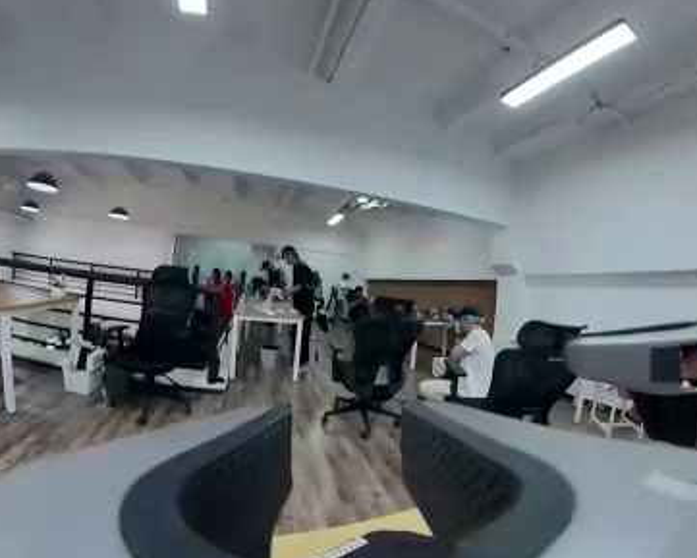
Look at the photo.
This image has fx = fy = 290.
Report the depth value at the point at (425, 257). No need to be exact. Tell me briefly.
Close to 18 feet.
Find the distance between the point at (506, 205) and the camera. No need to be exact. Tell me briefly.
Depth: 12 feet.
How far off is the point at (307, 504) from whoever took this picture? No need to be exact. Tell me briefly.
The camera is 4 feet from the point at (307, 504).
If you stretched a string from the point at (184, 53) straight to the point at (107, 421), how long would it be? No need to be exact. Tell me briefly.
About 12 feet apart.
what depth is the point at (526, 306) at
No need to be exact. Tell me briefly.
Roughly 12 feet.
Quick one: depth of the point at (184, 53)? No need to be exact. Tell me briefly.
The camera is 8 feet from the point at (184, 53).
